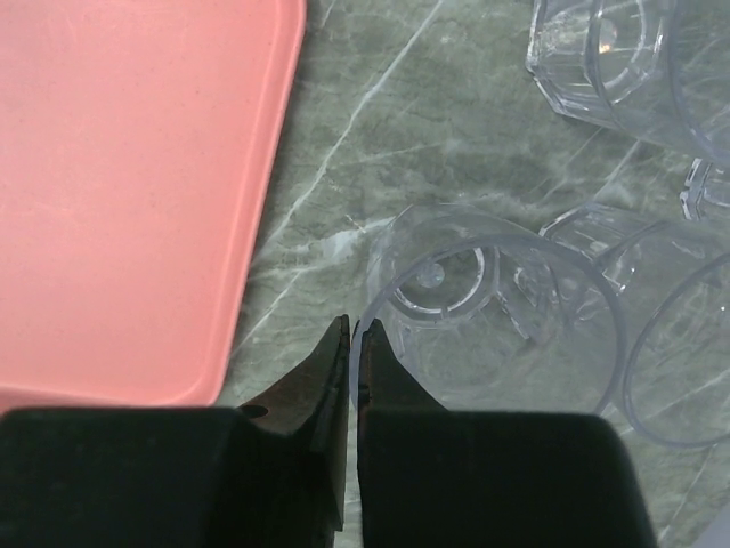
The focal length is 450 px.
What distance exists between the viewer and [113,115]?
0.168 metres

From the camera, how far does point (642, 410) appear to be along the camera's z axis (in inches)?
11.38

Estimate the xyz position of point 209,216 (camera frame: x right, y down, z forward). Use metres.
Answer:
(-0.069, -0.023, 0.188)

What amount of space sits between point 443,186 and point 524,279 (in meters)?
0.065

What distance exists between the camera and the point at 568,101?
20.1 cm

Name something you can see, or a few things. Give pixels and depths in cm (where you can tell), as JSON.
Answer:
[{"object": "glass", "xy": [455, 297]}, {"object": "tray", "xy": [114, 171], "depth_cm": 17.5}]

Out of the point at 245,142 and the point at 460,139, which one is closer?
the point at 245,142

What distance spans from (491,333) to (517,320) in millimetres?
15

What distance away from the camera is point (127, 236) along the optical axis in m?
0.185

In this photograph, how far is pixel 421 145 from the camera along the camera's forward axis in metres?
0.197

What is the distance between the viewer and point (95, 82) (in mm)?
163

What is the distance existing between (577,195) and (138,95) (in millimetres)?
198

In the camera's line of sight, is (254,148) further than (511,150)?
No

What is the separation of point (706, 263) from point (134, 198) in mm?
295

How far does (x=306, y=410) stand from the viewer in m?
0.074

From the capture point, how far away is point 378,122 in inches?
7.48

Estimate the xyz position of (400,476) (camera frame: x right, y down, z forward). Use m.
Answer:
(0.002, 0.014, 0.031)

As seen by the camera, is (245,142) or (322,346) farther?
(245,142)
